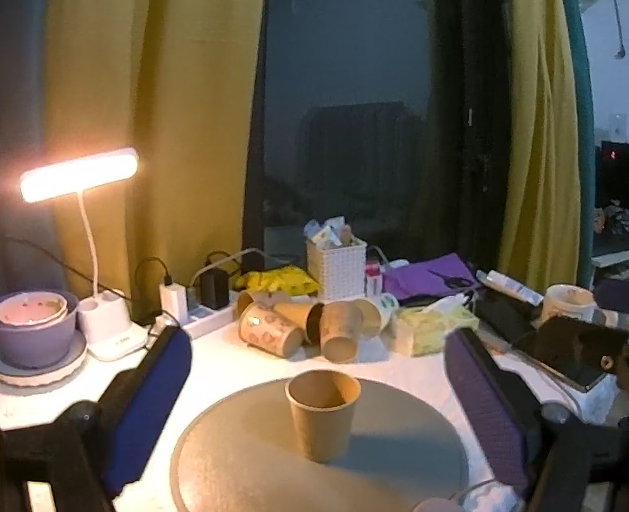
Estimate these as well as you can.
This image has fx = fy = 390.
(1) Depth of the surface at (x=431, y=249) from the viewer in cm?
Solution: 139.9 cm
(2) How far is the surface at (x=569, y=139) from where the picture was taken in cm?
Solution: 108.0 cm
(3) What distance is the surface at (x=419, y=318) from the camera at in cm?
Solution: 58.7 cm
